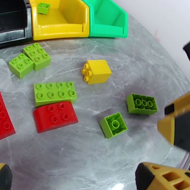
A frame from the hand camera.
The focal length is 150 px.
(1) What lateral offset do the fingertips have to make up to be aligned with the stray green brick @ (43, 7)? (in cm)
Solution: Probably 8 cm to the left.
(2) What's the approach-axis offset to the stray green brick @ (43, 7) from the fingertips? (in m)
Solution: Roughly 0.33 m.
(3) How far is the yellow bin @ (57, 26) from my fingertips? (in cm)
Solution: That's about 26 cm.
